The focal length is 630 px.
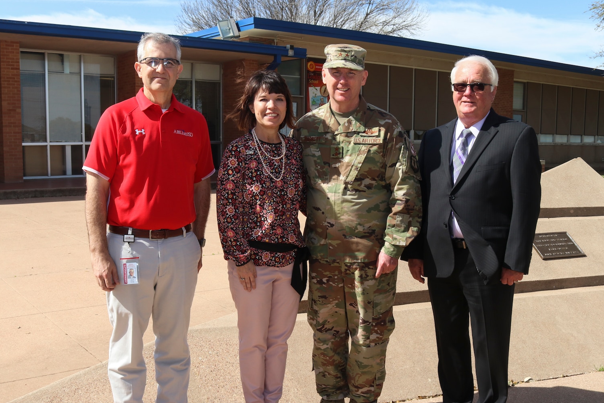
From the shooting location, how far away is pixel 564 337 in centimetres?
477

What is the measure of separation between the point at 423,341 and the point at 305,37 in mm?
13661

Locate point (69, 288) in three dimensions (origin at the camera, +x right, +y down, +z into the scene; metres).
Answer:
(-2.23, 0.83, 5.97)

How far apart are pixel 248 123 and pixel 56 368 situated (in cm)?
218

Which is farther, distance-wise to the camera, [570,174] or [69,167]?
[69,167]

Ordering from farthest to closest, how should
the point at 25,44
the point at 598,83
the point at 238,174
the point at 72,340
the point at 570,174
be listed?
1. the point at 598,83
2. the point at 25,44
3. the point at 570,174
4. the point at 72,340
5. the point at 238,174

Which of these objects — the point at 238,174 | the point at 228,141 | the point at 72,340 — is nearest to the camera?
the point at 238,174

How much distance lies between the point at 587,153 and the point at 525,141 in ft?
86.2

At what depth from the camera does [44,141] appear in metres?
14.4

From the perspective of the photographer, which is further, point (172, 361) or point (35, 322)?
point (35, 322)

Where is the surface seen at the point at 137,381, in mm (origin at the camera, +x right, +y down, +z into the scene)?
(-816, 893, 3083)

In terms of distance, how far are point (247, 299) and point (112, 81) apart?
13313 mm

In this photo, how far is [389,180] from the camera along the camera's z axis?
3.31 meters

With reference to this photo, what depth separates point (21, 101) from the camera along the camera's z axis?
13719 millimetres

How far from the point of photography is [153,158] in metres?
3.03

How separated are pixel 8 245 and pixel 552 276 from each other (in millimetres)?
6067

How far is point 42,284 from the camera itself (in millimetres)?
6036

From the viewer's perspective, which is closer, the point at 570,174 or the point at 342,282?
the point at 342,282

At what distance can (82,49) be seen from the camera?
47.1 ft

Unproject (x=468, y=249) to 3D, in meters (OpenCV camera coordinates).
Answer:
(0.86, 0.25, 3.24)

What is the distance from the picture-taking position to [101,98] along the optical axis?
49.9 feet

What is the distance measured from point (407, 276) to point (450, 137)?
5.98ft

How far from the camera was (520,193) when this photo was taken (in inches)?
124
